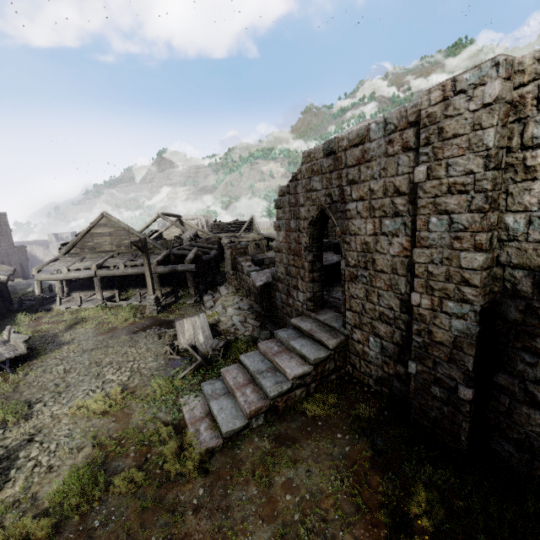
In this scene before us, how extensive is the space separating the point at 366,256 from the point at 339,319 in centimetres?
298

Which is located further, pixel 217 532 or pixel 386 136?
pixel 386 136

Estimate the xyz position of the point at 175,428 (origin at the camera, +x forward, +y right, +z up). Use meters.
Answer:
(7.75, -2.73, -4.54)

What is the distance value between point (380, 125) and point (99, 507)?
1057 cm

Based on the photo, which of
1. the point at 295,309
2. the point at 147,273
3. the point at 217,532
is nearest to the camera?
the point at 217,532

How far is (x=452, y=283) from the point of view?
520 centimetres

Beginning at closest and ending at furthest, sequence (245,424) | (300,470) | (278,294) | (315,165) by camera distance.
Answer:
(300,470) → (245,424) → (315,165) → (278,294)

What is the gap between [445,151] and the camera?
4.95 meters

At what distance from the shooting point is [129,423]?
7930mm

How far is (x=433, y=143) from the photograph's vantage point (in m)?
5.12

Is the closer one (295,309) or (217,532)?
(217,532)

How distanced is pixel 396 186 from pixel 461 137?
1752mm

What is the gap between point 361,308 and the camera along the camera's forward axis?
26.3 feet

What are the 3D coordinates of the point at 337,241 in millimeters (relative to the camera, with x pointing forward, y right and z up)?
(15008, 3729, 1571)

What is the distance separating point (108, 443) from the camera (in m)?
7.29

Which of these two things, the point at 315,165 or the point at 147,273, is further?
the point at 147,273

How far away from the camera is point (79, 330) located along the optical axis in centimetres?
1526

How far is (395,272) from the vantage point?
22.2 ft

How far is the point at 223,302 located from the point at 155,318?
4.11 m

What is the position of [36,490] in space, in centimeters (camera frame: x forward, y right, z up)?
(609, -527, -498)

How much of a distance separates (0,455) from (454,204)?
12333mm

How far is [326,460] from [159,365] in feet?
24.5

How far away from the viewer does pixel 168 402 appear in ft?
28.3
